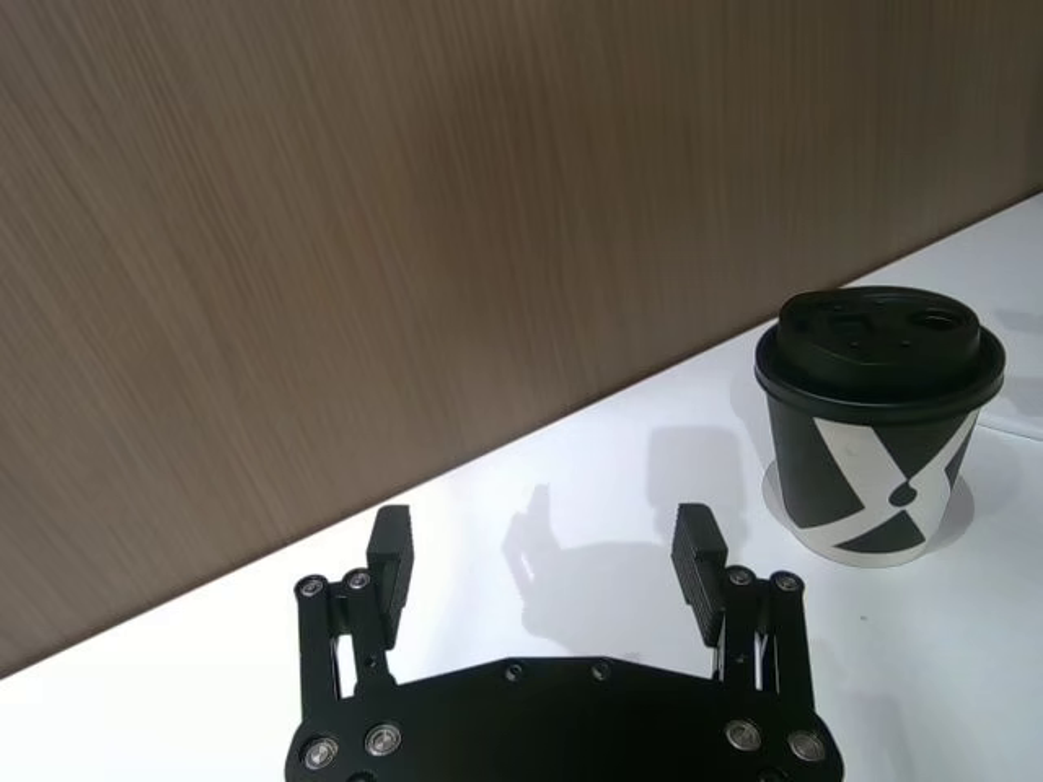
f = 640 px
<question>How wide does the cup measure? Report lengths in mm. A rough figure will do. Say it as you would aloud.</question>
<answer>eighty-three millimetres</answer>
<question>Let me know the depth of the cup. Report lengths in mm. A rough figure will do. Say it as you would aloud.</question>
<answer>two hundred twenty-two millimetres</answer>
